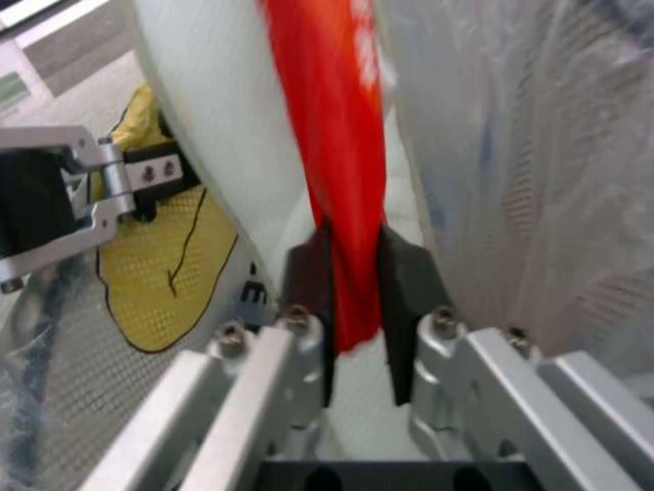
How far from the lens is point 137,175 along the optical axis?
149 millimetres

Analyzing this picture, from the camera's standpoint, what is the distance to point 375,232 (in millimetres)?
114

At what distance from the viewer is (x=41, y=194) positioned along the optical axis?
0.11 meters

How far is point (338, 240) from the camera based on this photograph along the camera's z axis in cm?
11.4

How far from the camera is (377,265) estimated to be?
0.12m
